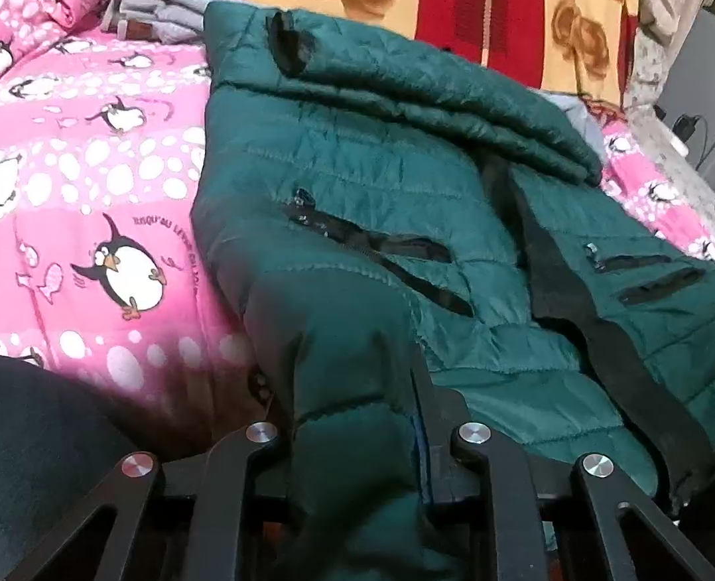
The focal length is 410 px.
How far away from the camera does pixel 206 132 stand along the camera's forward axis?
24.2 centimetres

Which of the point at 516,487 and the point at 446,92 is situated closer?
the point at 516,487

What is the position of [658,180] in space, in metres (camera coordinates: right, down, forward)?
(0.549, -0.189, 0.576)

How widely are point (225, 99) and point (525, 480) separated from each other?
28.7cm

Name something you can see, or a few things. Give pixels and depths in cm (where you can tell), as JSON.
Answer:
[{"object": "green quilted jacket", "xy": [370, 197], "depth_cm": 24.3}, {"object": "penguin quilt", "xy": [5, 144]}]

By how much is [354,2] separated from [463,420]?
24.46 inches

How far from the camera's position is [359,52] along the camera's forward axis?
0.277 m

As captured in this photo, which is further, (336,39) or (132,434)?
(336,39)

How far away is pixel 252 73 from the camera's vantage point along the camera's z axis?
27.1 cm

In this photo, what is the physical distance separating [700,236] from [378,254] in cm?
62.1

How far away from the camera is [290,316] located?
0.113 metres

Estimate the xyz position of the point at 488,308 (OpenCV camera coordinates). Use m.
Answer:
(0.074, 0.011, 0.224)

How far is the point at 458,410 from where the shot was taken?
3.75 inches

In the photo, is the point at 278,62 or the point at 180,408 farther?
the point at 278,62

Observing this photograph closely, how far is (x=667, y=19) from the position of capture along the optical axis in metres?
0.657

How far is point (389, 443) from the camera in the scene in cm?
8.7

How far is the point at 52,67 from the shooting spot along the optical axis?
0.282 m

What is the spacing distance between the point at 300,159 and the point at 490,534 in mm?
228
